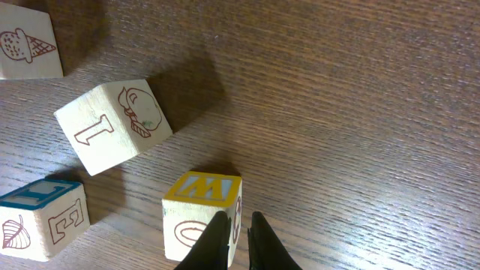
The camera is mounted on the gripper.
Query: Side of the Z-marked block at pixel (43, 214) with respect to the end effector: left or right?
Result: left
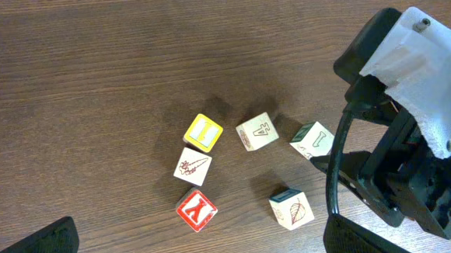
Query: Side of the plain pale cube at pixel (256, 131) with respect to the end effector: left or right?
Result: right
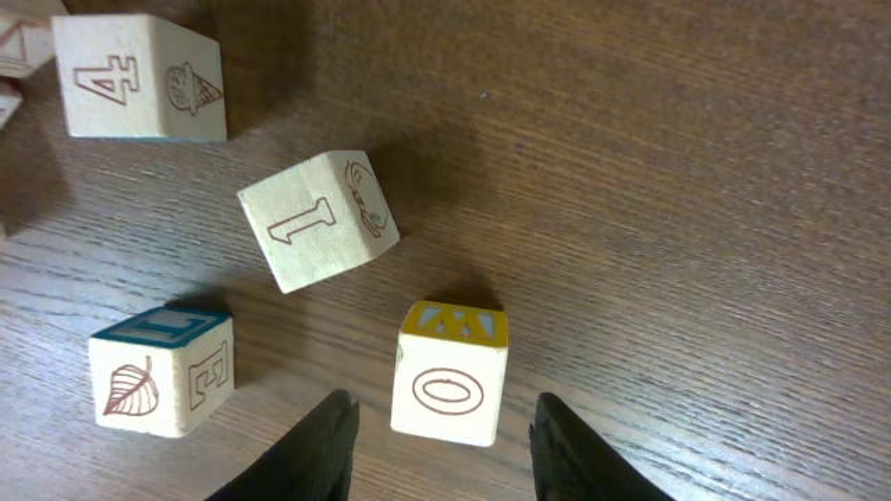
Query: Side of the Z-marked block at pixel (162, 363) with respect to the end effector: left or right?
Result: left
